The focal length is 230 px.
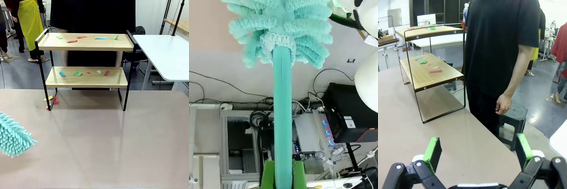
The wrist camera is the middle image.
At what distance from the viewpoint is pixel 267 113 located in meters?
1.959

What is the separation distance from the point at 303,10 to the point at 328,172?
6.059 feet

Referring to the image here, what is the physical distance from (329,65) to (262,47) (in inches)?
68.79

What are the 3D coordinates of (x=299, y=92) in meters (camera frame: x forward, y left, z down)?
(2.012, -0.142, -0.020)

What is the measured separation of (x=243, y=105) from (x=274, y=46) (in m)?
1.965

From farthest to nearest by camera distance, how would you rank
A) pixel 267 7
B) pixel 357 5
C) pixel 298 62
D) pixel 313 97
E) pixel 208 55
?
pixel 313 97 > pixel 298 62 > pixel 208 55 > pixel 357 5 > pixel 267 7

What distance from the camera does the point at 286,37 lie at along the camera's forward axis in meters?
0.122

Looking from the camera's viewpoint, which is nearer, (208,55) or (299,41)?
(299,41)

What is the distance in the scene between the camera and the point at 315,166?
6.512ft

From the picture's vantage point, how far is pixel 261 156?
1683mm

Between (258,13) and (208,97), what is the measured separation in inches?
73.91

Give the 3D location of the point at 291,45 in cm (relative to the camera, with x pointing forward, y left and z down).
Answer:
(12.3, -0.5, -2.7)

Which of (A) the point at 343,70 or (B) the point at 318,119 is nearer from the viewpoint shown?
(A) the point at 343,70

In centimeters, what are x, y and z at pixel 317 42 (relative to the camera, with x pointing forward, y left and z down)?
(14.0, -2.1, -3.3)

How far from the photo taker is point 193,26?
0.452 metres

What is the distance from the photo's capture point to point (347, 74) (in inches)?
76.49

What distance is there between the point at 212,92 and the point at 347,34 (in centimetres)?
118.5

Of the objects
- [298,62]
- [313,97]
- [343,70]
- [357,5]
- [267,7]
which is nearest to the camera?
[267,7]

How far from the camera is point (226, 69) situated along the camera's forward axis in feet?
5.573

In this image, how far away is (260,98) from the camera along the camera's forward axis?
202.6 centimetres

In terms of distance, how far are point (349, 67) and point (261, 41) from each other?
1.854 m

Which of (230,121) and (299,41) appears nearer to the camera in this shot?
(299,41)

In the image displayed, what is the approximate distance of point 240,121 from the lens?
6.393ft
